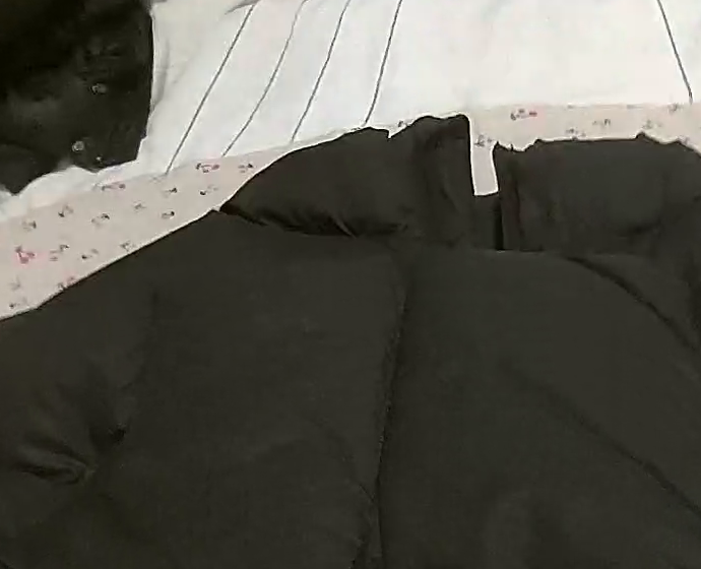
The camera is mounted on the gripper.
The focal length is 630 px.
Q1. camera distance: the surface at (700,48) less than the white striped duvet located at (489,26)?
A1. Yep.

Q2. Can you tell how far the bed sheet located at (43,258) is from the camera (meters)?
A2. 0.424 m.

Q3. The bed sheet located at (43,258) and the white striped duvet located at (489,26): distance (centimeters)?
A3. 41.8 cm.

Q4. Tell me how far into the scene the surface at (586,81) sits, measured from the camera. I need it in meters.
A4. 0.435 m.

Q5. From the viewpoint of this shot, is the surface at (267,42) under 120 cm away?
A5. Yep.

